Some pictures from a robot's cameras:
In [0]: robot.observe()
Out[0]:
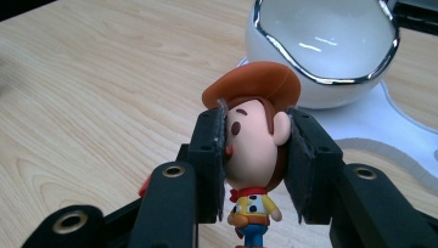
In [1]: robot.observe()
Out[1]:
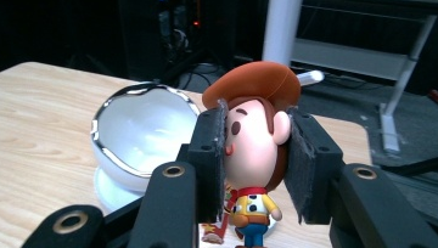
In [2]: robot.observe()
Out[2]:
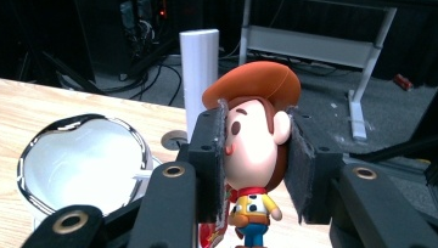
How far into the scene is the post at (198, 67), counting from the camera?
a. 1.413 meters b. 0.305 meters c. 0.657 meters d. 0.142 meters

d.

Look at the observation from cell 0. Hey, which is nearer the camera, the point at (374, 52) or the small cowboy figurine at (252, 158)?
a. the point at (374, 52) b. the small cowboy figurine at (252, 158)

b.

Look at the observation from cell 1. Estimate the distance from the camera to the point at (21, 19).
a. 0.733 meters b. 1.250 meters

b.

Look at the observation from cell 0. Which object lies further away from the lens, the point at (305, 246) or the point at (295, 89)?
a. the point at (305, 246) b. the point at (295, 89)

a.

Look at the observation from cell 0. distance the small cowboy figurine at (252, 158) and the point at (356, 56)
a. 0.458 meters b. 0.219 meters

b.

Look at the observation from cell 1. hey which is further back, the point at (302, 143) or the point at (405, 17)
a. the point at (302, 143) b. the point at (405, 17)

b.

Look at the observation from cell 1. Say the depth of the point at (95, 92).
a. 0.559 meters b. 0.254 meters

a.

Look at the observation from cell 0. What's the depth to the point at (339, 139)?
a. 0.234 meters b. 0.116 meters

a.

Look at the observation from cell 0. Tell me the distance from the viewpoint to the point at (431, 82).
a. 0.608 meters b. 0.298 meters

b.

